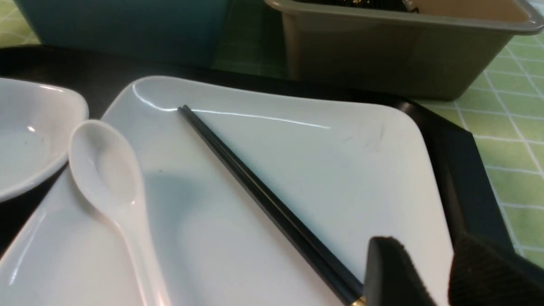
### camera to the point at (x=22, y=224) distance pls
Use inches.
about 10.3 inches

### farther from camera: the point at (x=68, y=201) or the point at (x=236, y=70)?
the point at (x=236, y=70)

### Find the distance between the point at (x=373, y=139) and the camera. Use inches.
about 13.3 inches

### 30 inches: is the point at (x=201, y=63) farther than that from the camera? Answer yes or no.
no

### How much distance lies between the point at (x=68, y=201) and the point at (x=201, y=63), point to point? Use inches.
about 7.8 inches

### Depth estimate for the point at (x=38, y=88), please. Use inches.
about 12.4 inches

